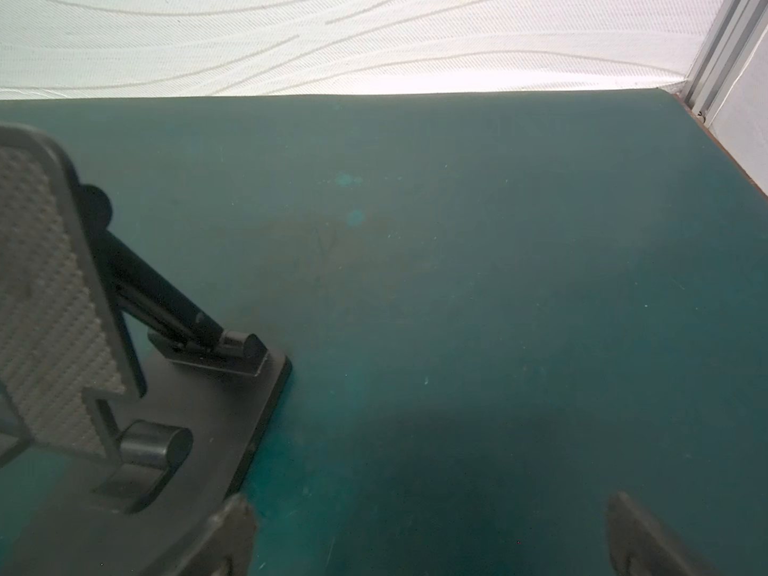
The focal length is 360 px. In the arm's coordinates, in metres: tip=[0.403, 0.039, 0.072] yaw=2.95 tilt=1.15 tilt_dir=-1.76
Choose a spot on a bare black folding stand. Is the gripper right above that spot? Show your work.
Bare black folding stand: pixel (21, 277)
Spot straight below the gripper: (423, 549)
Error right in the picture ≈ -0.104 m
Error up in the picture ≈ 0.046 m
Picture right, in the arm's axes = (cos(yaw), sin(yaw)) = (cos(2.95), sin(2.95)) = (-0.982, 0.190)
Picture up, in the arm's axes = (-sin(yaw), cos(yaw)) = (-0.190, -0.982)
Move = error right × picture right + error up × picture up = -0.104 × (-0.982, 0.190) + 0.046 × (-0.190, -0.982) = (0.093, -0.065) m
New position = tip + move = (0.403, 0.039) + (0.093, -0.065) = (0.496, -0.026) m
Length of the move = √(0.093² + (-0.065)²) = 0.113 m
Lined up (within 0.02 m)? 0.113 ≥ 0.02, so no
